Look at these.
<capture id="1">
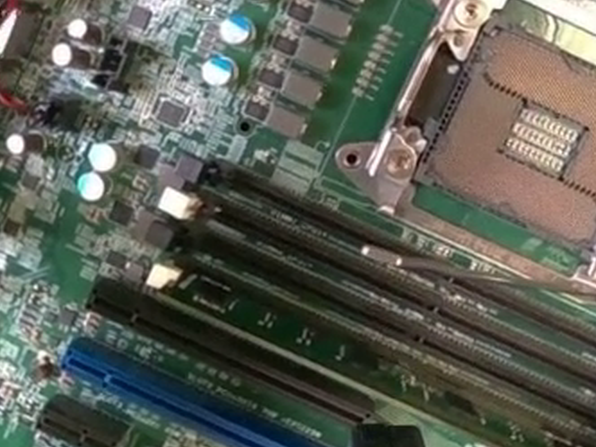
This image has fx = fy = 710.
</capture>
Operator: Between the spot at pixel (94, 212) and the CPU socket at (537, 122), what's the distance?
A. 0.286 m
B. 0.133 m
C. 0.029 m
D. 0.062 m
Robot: B
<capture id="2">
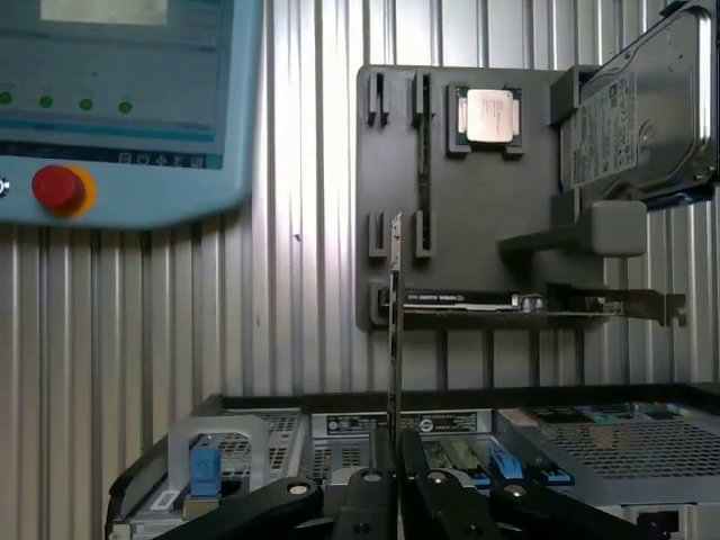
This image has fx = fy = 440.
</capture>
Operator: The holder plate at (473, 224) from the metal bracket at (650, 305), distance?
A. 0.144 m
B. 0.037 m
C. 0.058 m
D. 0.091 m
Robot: A
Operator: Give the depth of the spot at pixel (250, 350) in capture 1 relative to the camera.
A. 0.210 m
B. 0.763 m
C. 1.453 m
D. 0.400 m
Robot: A
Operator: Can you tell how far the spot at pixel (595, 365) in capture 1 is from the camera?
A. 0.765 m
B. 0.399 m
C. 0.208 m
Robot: C
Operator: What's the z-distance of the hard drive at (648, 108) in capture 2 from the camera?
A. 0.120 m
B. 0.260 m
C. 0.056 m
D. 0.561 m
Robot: B
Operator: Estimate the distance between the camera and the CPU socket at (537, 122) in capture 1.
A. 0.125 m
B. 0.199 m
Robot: B
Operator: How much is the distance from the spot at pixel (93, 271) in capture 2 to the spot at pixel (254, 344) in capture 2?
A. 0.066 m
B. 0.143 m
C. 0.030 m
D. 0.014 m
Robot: B
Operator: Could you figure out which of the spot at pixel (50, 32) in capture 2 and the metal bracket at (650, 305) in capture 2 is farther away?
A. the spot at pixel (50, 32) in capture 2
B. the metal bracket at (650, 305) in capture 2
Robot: A
